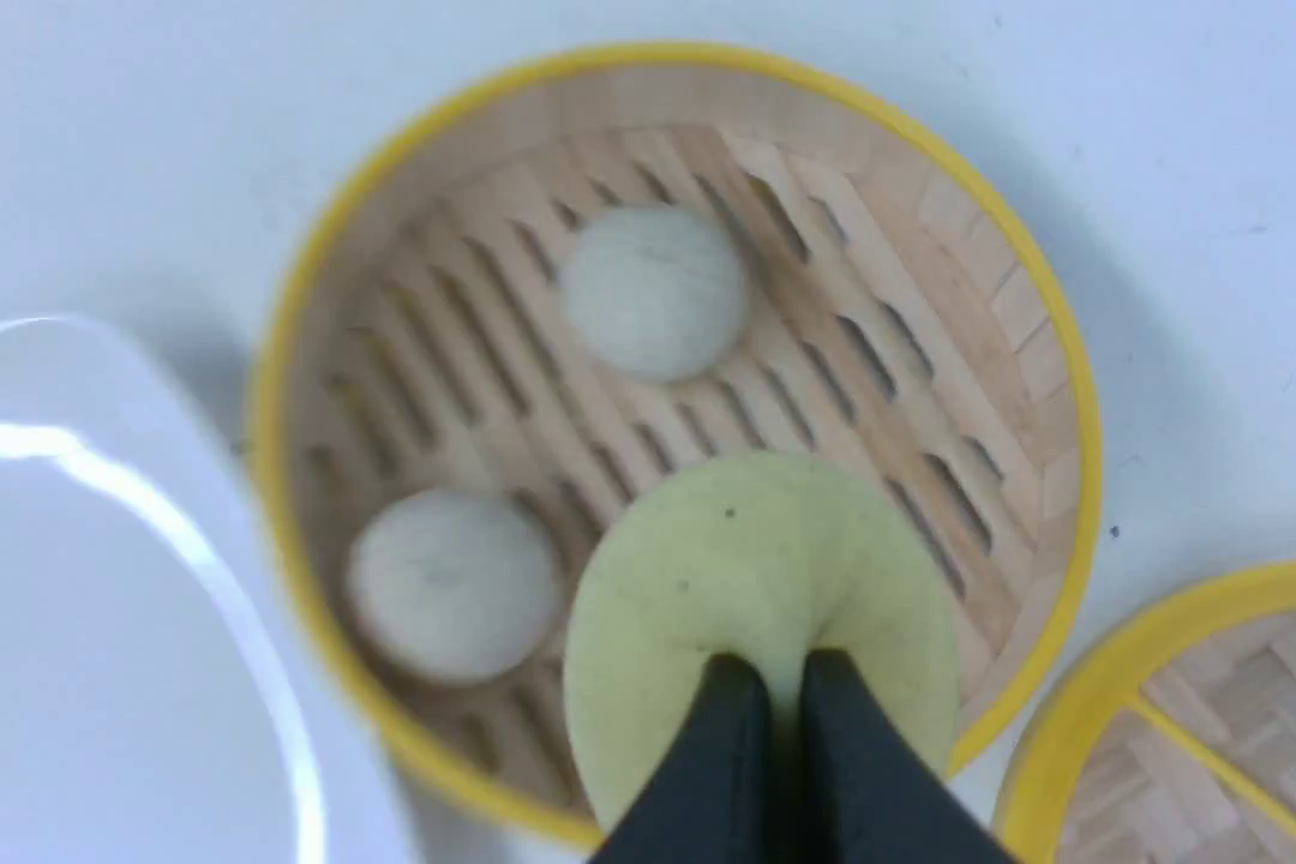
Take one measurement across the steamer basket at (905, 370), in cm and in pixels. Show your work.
Actual size ≈ 21.9 cm
Opposite edges: (267, 514), (1080, 343)
Size in the image = √((1080 - 267)² + (514 - 343)²) = 831 px
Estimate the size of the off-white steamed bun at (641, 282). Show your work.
Actual size ≈ 5.2 cm
Opposite edges: (576, 245), (739, 338)
Size in the image = √((739 - 576)² + (338 - 245)²) = 188 px
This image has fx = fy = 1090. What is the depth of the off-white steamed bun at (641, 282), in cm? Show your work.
Distance = focal length × actual size / size in the image = 1090 × 5.2 / 188 = 30.1 cm
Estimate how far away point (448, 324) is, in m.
0.326
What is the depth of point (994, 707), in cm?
27.9
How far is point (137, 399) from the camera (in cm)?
32.8
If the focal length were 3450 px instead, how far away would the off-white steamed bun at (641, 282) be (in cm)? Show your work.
Distance = focal length × actual size / size in the image = 3450 × 5.2 / 188 = 95.4 cm
